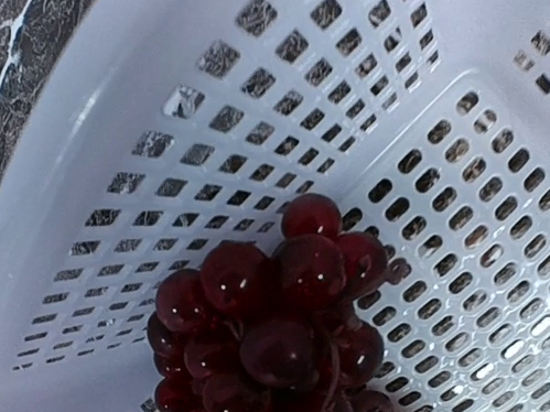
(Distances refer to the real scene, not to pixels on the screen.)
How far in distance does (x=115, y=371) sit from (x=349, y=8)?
16.0 cm

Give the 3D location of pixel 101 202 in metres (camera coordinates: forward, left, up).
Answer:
(0.073, 0.036, 0.001)

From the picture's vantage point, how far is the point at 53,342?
103 millimetres

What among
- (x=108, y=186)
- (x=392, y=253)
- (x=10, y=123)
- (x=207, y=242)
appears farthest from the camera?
(x=10, y=123)

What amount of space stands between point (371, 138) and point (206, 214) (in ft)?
0.210

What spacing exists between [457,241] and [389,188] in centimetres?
3.3

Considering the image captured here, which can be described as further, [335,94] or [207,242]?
[207,242]

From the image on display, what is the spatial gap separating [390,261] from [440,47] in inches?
3.13

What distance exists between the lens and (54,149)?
5.9cm

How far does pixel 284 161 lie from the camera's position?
0.360 ft

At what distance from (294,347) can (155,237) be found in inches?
1.82

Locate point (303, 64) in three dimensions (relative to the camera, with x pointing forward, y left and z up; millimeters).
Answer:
(80, -7, 31)

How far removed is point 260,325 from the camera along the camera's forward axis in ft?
0.298

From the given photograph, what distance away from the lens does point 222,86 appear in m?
0.071

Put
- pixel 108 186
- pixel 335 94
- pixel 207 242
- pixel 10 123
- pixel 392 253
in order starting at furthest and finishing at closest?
pixel 10 123
pixel 392 253
pixel 207 242
pixel 335 94
pixel 108 186

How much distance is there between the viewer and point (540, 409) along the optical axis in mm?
121

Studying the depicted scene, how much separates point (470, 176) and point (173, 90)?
0.112 metres

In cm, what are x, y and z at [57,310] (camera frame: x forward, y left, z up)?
(9.2, 6.1, -2.9)

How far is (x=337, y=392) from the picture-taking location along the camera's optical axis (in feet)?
0.303

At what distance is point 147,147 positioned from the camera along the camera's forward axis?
7.0cm

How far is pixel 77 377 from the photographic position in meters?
0.127

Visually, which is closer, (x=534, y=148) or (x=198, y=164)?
(x=198, y=164)

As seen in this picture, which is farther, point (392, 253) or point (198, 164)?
point (392, 253)
